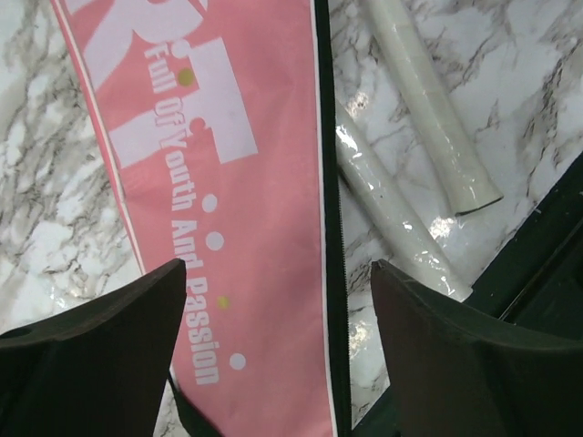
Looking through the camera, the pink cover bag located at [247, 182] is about 9 inches away.
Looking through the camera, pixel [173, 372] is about 9 inches away.
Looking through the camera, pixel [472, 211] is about 9 inches away.
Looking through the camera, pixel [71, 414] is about 3 inches away.
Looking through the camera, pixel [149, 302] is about 4 inches away.
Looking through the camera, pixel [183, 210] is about 9 inches away.
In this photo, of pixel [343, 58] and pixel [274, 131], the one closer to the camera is pixel [274, 131].
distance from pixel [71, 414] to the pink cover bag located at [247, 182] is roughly 6 inches
